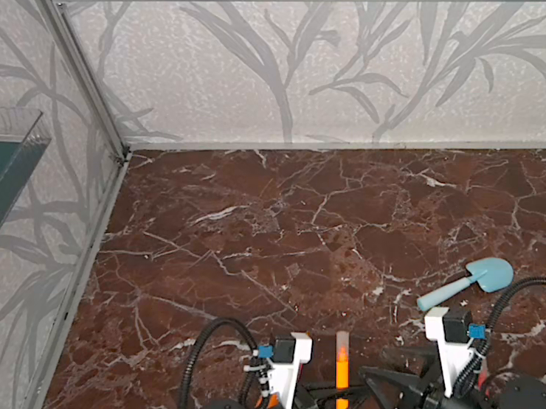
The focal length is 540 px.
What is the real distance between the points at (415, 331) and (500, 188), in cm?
39.6
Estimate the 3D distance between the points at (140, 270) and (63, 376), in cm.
21.8
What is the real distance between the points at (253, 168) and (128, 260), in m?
0.33
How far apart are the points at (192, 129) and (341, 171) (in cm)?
36.1
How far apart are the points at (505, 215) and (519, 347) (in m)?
0.29
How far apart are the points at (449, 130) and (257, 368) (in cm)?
77.8
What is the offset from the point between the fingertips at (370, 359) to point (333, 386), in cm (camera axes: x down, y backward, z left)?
4.5, -3.4, 4.6
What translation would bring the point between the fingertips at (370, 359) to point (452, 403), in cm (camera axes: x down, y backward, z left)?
2.8, 6.6, -8.8
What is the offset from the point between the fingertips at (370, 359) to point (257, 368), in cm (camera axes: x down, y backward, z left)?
0.5, 1.5, 13.6
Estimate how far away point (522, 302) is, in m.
0.99
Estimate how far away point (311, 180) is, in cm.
118.5
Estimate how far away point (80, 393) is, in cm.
88.4
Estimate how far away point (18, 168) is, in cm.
71.8
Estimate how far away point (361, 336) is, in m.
0.95
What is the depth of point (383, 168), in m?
1.21
